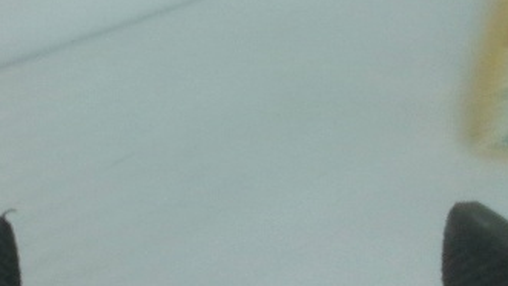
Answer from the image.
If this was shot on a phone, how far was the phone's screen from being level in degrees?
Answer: 37
